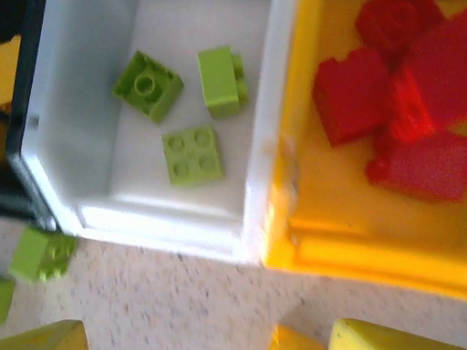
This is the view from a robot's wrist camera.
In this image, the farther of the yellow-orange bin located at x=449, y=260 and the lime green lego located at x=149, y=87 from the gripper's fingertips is the lime green lego.
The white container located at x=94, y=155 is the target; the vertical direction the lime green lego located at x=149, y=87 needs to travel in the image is down.
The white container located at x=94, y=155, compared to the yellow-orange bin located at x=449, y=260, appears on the left side in the image.
